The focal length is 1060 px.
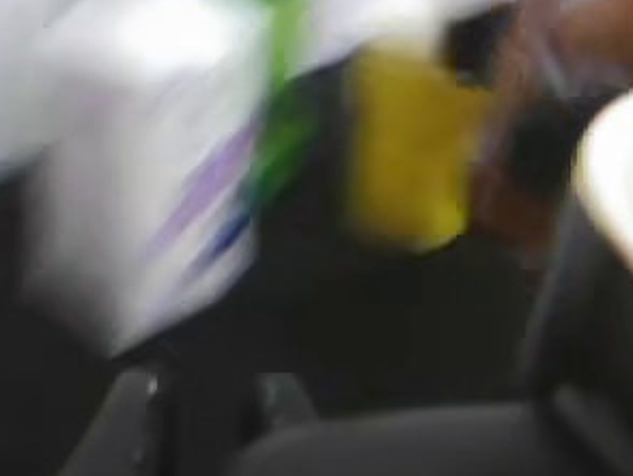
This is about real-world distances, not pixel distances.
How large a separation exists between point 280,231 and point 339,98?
0.180 m

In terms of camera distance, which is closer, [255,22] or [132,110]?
[132,110]

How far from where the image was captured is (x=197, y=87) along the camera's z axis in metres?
0.332

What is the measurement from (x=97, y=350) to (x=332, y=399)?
3.00 inches

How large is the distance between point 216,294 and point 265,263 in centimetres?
3.6

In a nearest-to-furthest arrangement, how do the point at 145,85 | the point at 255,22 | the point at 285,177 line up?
the point at 145,85, the point at 255,22, the point at 285,177

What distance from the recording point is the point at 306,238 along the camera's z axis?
16.95 inches

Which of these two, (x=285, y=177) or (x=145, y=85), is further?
(x=285, y=177)

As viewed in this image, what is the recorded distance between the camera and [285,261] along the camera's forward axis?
411 millimetres

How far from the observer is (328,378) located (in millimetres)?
342

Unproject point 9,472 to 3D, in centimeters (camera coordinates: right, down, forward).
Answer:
(-8.2, 6.3, 28.1)

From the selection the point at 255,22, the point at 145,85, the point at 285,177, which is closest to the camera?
the point at 145,85

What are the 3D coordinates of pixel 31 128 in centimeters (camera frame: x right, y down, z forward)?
(-12.8, -4.9, 46.4)

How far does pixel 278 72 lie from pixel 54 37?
0.118 metres

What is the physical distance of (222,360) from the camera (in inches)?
13.50

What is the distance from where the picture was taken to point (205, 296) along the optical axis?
37.2cm

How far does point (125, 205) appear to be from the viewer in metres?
0.329

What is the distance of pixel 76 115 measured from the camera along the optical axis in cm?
32.9

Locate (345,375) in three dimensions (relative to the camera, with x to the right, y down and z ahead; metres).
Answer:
(0.009, 0.044, 0.344)

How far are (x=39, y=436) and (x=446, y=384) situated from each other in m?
0.130

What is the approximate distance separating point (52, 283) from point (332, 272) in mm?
108

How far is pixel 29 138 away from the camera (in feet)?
1.524
